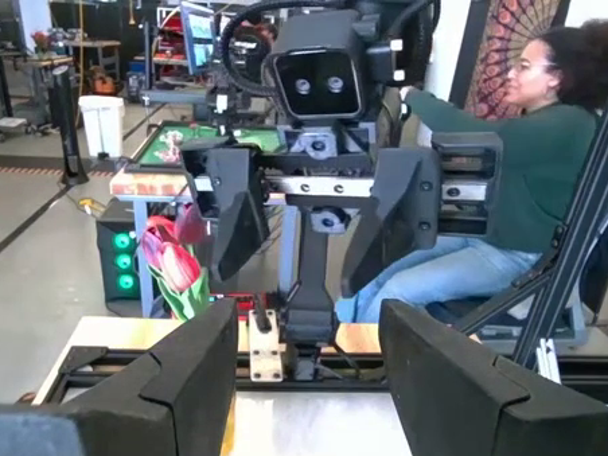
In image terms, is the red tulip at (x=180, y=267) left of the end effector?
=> Yep.
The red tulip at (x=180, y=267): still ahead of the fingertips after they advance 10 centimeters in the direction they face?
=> Yep.
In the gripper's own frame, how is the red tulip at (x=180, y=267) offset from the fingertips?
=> Left 9.7 centimeters, down 9.9 centimeters, forward 27.3 centimeters.
